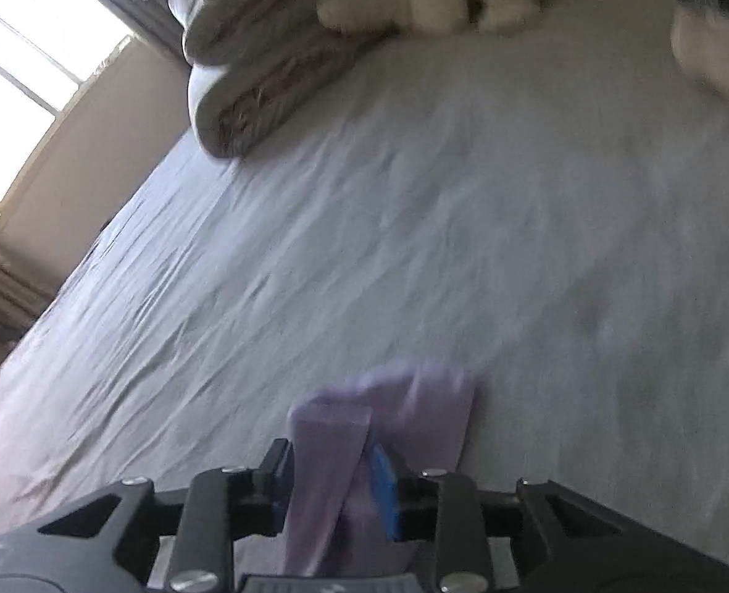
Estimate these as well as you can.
Question: Depth-wise, which is further back, the spot at <160, 176> or the spot at <178, 104>?
Options: the spot at <160, 176> | the spot at <178, 104>
Answer: the spot at <178, 104>

Question: Work out how far the spot at <716, 417> is from the spot at <160, 176>.
Options: 27.0 in | 15.0 in | 86.9 in | 48.4 in
Answer: 48.4 in

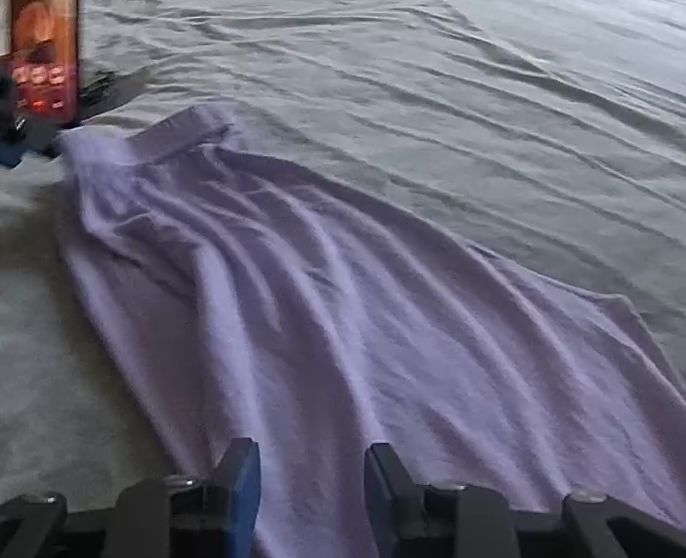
Question: Depth-wise, which is further back, the spot at <5, 520> or the spot at <466, 124>?
Options: the spot at <466, 124> | the spot at <5, 520>
Answer: the spot at <466, 124>

Question: Work out how far the spot at <303, 9> is from the spot at <466, 124>.
Options: 8.4 in | 5.5 in | 3.5 in | 13.0 in
Answer: 13.0 in

